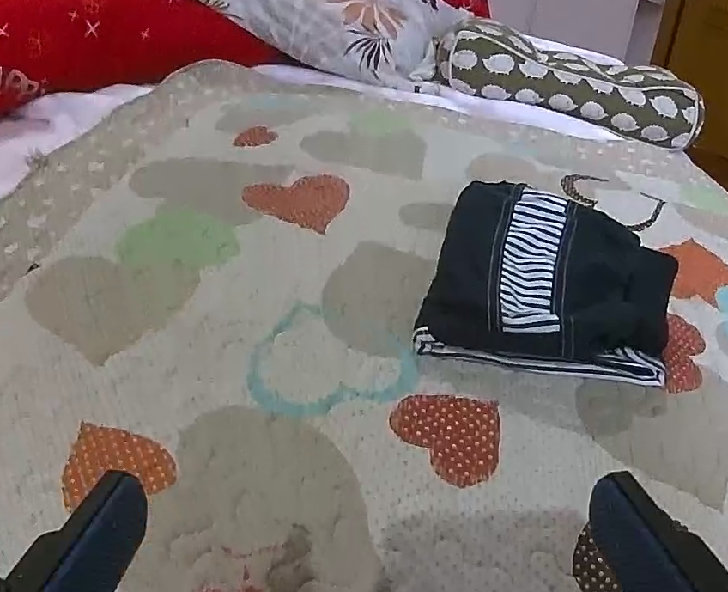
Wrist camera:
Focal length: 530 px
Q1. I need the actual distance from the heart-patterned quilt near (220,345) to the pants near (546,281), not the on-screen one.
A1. about 196 mm

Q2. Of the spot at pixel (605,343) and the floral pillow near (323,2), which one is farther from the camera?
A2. the floral pillow near (323,2)

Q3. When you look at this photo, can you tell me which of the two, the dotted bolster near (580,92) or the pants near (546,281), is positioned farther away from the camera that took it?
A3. the dotted bolster

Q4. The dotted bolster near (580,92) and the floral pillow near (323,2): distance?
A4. about 393 mm

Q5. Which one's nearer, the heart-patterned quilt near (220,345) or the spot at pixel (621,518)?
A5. the spot at pixel (621,518)

